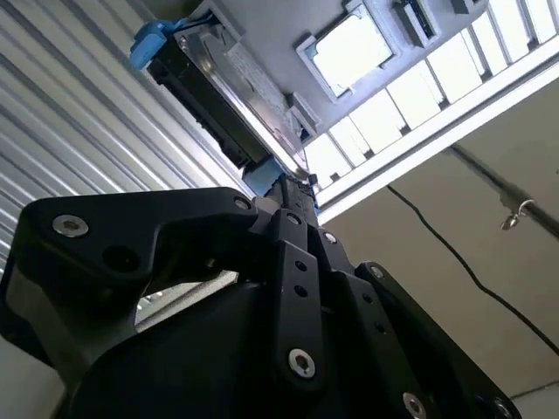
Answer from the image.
In this picture, how far from the camera is point (96, 340)? 6 cm.
what is distance between point (512, 86) and point (481, 79) About 3 cm.
Camera-to-point (512, 86) range? Maybe 31 cm.
So how far away from us is point (124, 242) in this picture? That's 7 cm.
